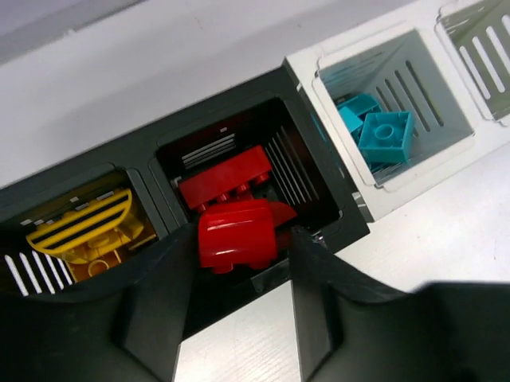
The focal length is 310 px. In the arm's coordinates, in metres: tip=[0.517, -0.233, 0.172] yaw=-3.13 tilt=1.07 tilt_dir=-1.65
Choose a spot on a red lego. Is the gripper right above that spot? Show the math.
Red lego: at (235, 234)
Where the gripper would land: (240, 231)
Gap right in the image ≈ -0.003 m
Gap up in the image ≈ -0.002 m
Image right, in the arm's axes = (cos(yaw), sin(yaw)) = (cos(-3.13), sin(-3.13)) = (-1.000, -0.012)
Image up, in the arm's axes = (-sin(yaw), cos(yaw)) = (0.012, -1.000)
Move = gap right × image right + gap up × image up = -0.003 × (-1.000, -0.012) + (-0.002) × (0.012, -1.000) = (0.003, 0.002) m
Goal = tip + move = (0.517, -0.233) + (0.003, 0.002) = (0.520, -0.231) m
Length of the move = √(0.003² + 0.002²) = 0.004 m
Lined up (within 0.02 m)? 0.004 < 0.02, so yes
